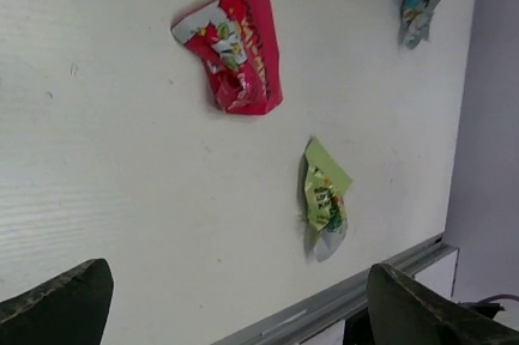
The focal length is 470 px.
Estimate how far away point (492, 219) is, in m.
0.78
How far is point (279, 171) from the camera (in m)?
0.41
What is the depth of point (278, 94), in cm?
38.0
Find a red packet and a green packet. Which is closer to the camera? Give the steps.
Red packet: at (231, 34), depth ≈ 30.5 cm
Green packet: at (327, 183), depth ≈ 43.0 cm
Compare the depths: 30.5 < 43.0
Closer: red packet
